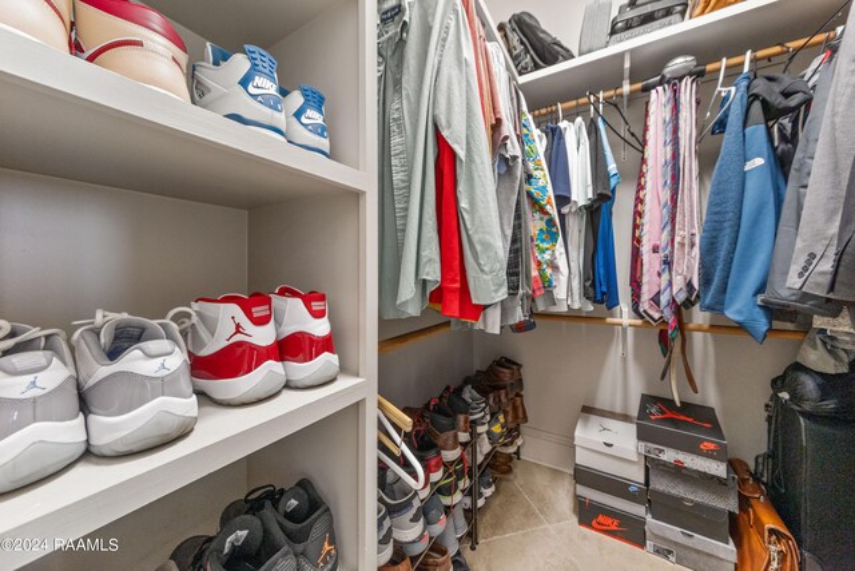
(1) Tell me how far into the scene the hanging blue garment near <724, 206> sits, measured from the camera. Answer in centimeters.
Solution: About 93.5 cm
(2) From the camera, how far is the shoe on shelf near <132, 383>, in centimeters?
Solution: About 42.1 cm
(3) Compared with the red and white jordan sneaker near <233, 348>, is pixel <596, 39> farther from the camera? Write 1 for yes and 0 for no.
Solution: 1
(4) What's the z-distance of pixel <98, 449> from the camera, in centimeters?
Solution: About 40.4 cm
